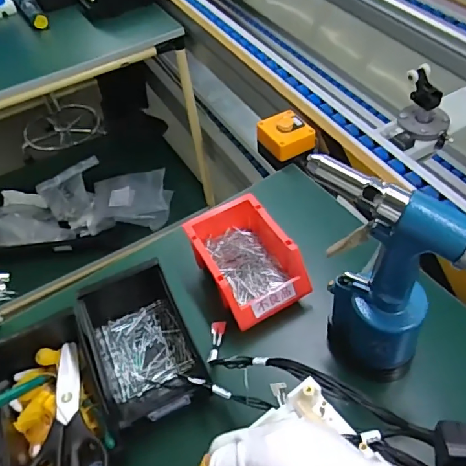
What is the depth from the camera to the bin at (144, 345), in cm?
55.8
